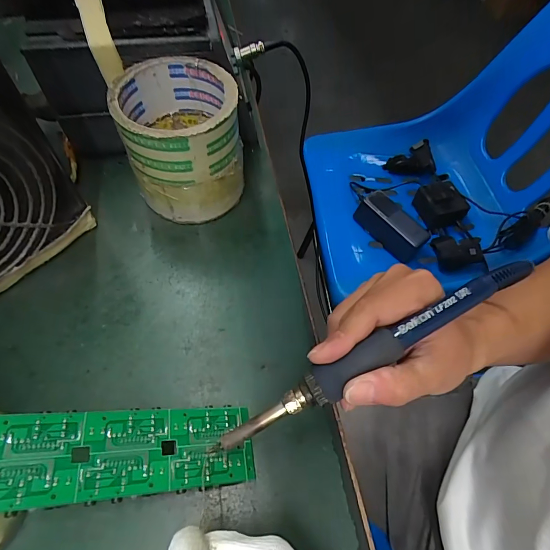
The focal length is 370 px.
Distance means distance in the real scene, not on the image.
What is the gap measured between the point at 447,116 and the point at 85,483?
0.864m

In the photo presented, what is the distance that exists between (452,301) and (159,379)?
188 millimetres

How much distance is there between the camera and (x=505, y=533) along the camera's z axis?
28.5 centimetres

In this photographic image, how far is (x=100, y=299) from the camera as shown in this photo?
271mm

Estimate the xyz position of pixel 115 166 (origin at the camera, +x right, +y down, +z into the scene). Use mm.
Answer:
(-146, -99, 336)

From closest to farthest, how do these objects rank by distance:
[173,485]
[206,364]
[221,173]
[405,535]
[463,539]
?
1. [173,485]
2. [206,364]
3. [221,173]
4. [463,539]
5. [405,535]

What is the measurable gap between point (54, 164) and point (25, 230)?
0.165 ft

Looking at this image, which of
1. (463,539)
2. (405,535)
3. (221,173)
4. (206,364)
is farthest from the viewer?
(405,535)

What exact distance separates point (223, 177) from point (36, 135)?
4.75 inches

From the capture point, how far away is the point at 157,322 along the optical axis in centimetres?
26.4

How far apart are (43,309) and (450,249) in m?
0.607

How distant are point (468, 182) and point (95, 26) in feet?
2.408

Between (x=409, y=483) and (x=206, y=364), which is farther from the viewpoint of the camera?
(x=409, y=483)

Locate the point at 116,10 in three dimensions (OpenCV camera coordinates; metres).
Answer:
(-0.111, -0.185, 0.257)

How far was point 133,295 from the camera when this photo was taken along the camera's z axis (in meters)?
0.274

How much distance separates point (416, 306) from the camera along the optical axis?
21.2 centimetres

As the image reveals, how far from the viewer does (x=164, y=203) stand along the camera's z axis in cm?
29.0

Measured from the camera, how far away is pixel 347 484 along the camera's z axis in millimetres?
216

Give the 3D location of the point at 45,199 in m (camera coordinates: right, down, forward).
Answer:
(-0.159, -0.052, 0.254)

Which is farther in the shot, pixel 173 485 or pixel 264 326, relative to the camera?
pixel 264 326

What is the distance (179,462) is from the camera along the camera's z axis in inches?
7.88

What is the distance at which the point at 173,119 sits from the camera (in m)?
0.308

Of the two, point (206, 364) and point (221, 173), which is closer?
point (206, 364)
